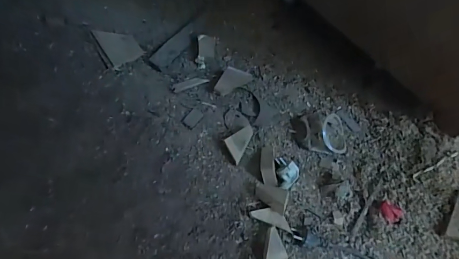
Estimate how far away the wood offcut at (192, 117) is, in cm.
63.2
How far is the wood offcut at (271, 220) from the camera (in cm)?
54.8
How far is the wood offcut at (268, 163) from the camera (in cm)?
58.7
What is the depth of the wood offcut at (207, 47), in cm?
68.9
